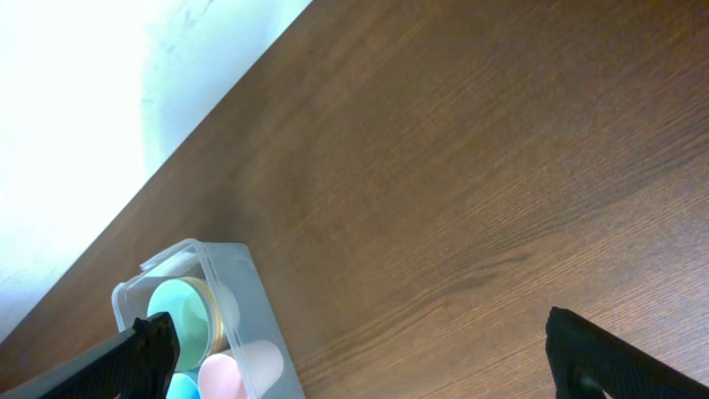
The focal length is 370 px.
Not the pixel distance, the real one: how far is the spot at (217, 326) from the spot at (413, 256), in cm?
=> 26.1cm
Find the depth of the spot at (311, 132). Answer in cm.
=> 48.7cm
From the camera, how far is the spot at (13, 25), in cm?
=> 33.8cm
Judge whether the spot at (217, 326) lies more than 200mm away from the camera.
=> Yes
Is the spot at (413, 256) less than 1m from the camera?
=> Yes
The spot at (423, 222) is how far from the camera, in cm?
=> 41.7cm
